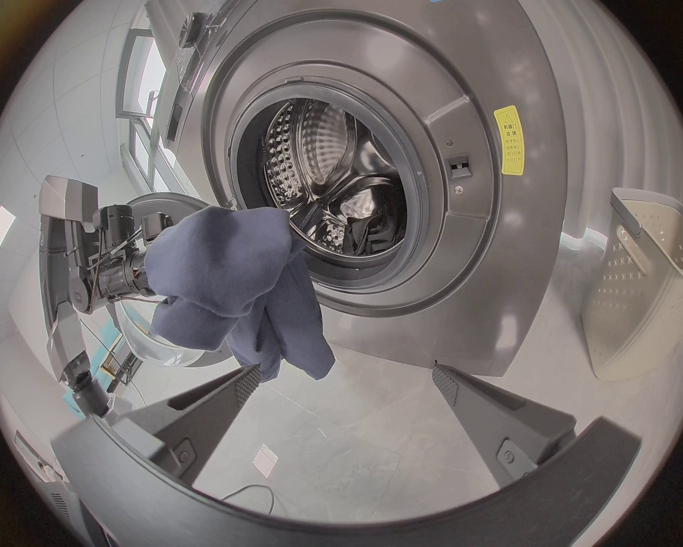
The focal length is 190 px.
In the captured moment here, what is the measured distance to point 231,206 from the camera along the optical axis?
13.34 inches

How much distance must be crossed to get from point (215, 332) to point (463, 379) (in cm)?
15.2

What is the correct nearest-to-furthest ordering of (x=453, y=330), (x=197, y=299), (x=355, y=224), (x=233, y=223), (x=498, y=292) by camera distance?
(x=197, y=299) → (x=233, y=223) → (x=498, y=292) → (x=453, y=330) → (x=355, y=224)

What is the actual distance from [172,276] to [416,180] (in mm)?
212

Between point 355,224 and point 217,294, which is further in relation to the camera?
point 355,224

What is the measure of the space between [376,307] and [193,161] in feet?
1.554

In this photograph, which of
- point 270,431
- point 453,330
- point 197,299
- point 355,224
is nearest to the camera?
point 197,299

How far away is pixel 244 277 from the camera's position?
0.128 m

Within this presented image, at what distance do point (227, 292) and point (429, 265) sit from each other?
217 millimetres

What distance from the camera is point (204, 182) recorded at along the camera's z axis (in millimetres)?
312

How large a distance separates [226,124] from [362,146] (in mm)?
308

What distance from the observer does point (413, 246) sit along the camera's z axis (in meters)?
0.208

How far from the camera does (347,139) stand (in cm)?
39.9

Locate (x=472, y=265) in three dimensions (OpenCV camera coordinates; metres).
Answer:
(0.149, -0.009, 0.183)

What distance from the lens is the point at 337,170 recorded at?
18.83 inches

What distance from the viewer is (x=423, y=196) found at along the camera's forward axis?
163mm

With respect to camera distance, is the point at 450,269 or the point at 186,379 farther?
the point at 186,379

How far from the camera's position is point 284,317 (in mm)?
214

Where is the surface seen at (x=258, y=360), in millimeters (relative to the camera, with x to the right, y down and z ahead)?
(-108, 113, 211)

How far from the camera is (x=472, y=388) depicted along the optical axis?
0.061 meters

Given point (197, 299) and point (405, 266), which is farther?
point (405, 266)

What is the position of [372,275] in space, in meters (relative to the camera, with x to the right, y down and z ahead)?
(0.051, 0.004, 0.302)

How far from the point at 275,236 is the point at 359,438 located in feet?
1.628
